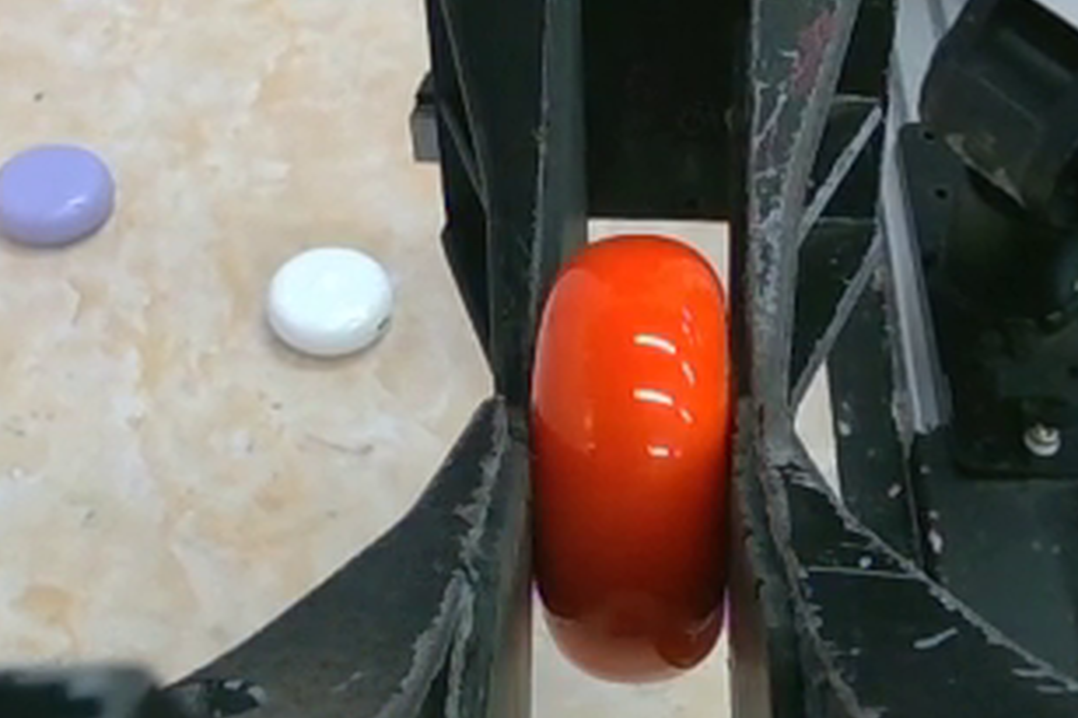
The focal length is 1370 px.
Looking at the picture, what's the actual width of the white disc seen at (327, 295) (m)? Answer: 0.05 m.
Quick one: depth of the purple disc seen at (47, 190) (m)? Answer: 0.57 m.
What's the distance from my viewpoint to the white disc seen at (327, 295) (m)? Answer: 0.54 m.
